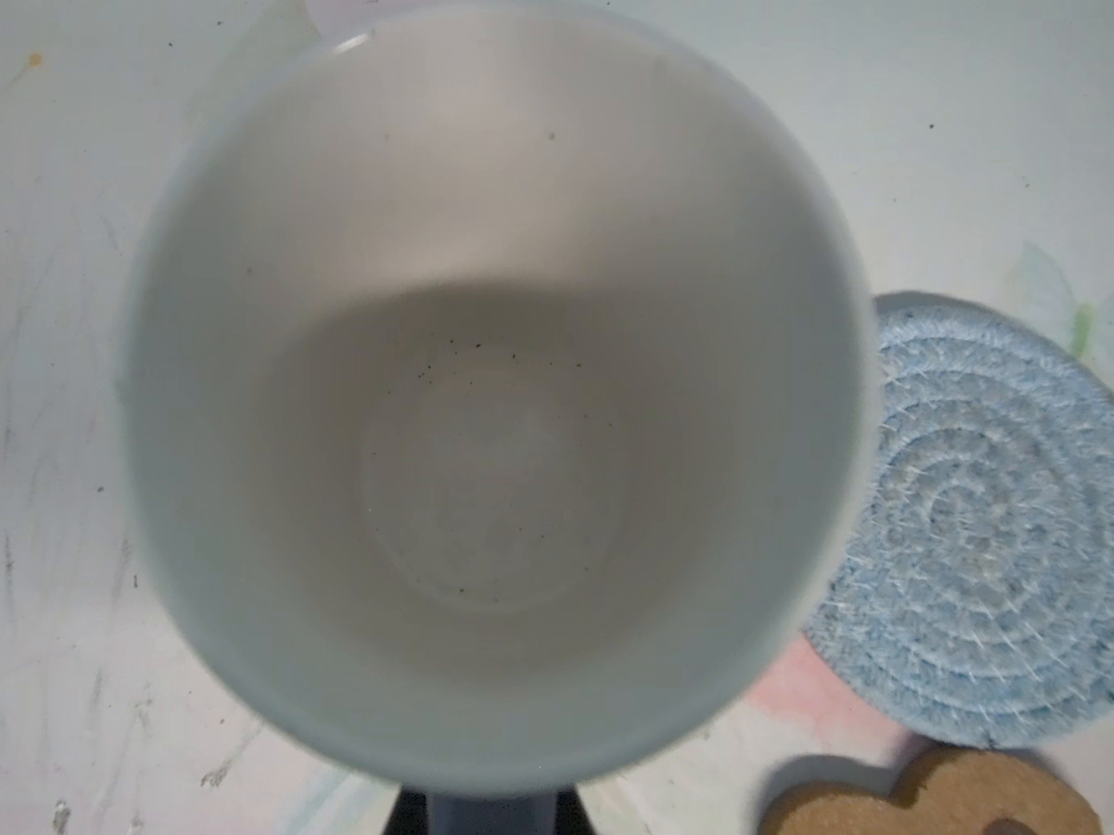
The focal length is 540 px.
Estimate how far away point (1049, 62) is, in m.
0.172
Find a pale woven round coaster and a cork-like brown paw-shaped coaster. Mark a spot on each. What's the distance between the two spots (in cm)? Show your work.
Pale woven round coaster: at (991, 618), depth: about 14.4 cm
Cork-like brown paw-shaped coaster: at (975, 818), depth: about 13.7 cm
Gap in the image plane: about 4.7 cm
Depth gap = 14.4 - 13.7 = 0.7 cm
Total distance = sqrt(gap in the image plane^2 + depth gap^2) = sqrt(4.7^2 + 0.7^2) = 4.8 cm
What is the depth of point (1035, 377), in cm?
15.4
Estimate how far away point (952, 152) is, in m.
0.168
